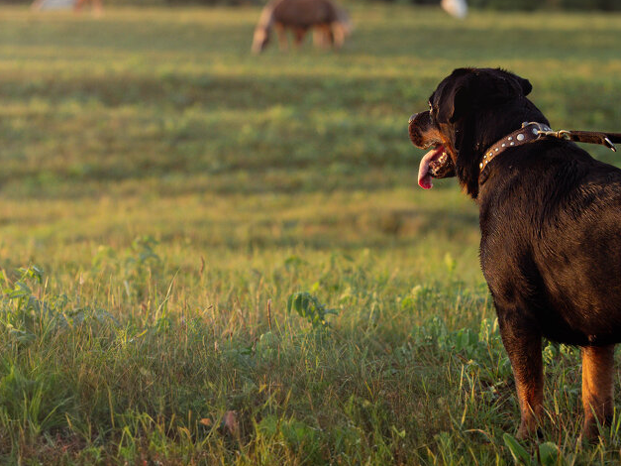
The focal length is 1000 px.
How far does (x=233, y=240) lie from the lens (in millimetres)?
10775

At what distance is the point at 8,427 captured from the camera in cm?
408

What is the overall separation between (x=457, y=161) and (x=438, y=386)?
3.48ft

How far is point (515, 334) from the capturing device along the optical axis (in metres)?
4.15

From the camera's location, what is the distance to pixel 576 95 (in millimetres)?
20569

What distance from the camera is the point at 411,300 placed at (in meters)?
6.05

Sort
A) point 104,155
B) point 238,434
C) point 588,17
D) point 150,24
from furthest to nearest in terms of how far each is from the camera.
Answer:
1. point 588,17
2. point 150,24
3. point 104,155
4. point 238,434

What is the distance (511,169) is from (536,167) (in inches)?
4.6

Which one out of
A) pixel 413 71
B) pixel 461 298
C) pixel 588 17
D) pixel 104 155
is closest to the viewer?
pixel 461 298

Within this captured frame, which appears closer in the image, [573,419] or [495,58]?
[573,419]

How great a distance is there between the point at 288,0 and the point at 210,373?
84.9 ft

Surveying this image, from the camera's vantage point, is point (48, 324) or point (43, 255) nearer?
point (48, 324)

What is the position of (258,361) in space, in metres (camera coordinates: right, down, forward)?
(-0.25, 0.62, 4.86)

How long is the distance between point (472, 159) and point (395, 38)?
91.9 ft

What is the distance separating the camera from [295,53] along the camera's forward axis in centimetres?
2902

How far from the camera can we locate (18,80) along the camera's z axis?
21.1 metres

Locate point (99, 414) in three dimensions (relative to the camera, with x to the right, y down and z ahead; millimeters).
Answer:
(-919, 792, 4386)

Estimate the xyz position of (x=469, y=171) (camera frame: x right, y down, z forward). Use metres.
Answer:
(0.74, -0.29, 4.63)

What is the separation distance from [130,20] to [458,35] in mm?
11535

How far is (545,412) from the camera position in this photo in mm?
4265

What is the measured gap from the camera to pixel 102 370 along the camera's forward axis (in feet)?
14.9

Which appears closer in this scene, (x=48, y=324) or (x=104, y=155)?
(x=48, y=324)

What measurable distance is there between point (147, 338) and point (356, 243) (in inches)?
257
